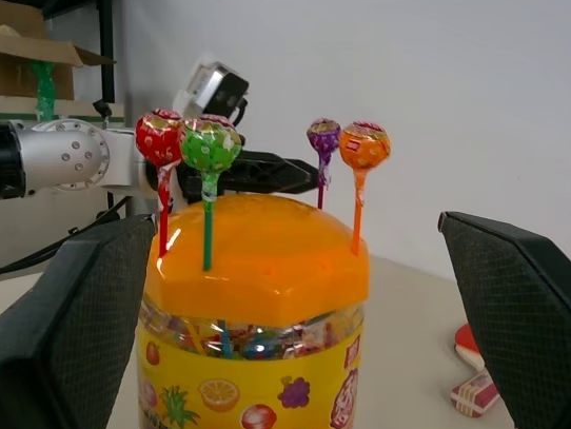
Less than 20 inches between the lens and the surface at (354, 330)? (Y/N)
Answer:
Y
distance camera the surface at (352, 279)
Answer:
8.8 inches
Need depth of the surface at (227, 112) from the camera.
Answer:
12.7 inches
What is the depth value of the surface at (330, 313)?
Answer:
8.5 inches
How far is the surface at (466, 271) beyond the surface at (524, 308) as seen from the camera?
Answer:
0.8 inches
